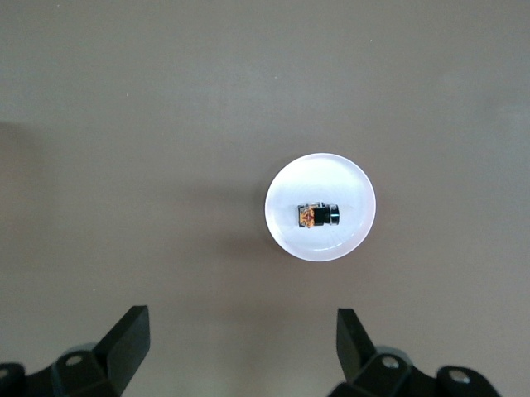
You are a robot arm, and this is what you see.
vertical aim offset for the plate at (326, 178), gripper frame: up: 52 millimeters
the plate at (326, 178) approach depth from the jaw tips: 385 millimeters
